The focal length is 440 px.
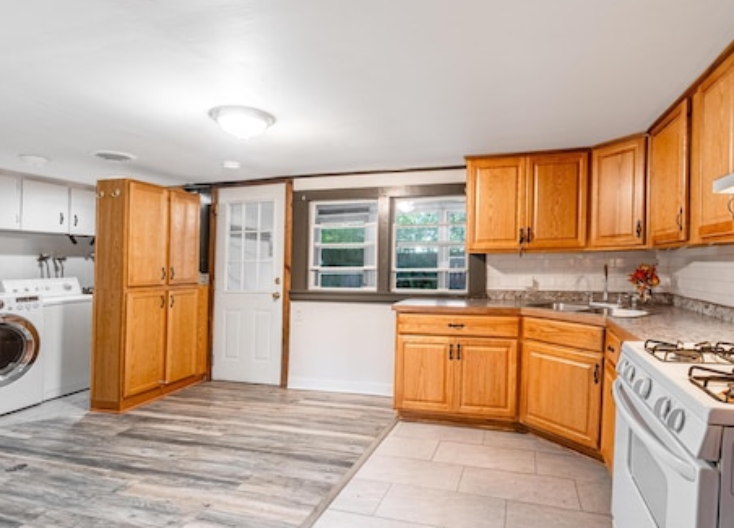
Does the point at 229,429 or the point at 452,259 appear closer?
the point at 229,429

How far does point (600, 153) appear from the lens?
3.17m

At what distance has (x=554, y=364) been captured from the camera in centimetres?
291

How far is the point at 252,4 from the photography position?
5.08 ft

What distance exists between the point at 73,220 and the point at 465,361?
169 inches

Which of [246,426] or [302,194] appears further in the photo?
[302,194]

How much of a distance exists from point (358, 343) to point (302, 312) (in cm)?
65

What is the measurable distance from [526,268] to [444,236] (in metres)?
0.79

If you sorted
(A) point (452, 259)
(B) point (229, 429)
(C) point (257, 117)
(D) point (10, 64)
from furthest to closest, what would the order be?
(A) point (452, 259), (B) point (229, 429), (C) point (257, 117), (D) point (10, 64)

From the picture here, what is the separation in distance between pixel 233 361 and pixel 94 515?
2.54 metres

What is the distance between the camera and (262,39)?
5.86 ft

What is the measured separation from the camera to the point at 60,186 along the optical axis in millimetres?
4705

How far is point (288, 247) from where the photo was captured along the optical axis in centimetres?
447

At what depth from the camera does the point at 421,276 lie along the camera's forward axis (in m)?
4.12

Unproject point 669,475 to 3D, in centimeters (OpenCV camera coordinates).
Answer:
(77, 54, 109)

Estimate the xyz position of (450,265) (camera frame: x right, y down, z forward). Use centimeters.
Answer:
(78, 2, 404)

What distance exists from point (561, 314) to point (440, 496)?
1357 millimetres

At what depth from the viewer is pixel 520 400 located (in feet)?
10.4

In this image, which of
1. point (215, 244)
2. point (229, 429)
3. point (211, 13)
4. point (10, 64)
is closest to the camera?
point (211, 13)

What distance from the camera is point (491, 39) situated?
1.74 meters

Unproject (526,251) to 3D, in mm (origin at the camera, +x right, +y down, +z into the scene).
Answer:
(1272, -100, 3459)

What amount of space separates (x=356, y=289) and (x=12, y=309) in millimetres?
2821

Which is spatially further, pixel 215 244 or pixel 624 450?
pixel 215 244
